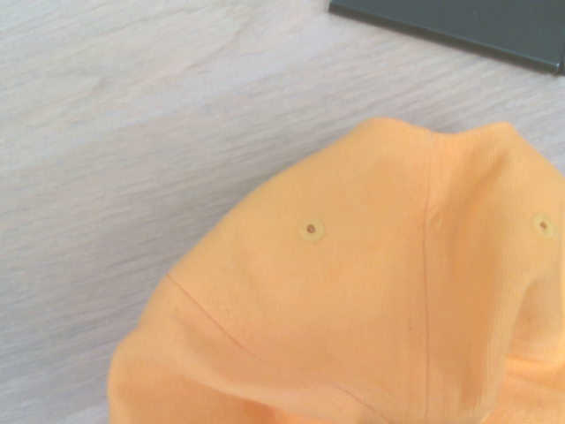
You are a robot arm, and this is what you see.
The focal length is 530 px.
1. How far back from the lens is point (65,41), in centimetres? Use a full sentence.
From the viewpoint of this photo, point (65,41) is 21.9 cm away.
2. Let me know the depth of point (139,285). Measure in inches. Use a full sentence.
The depth of point (139,285) is 8.4 in.
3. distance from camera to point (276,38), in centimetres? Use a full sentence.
From the lens, point (276,38) is about 21.5 cm away.
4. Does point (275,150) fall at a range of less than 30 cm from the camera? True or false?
true
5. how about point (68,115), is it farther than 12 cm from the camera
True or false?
true
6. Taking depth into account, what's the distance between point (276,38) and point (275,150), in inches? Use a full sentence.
The vector from point (276,38) to point (275,150) has a length of 1.8 in.
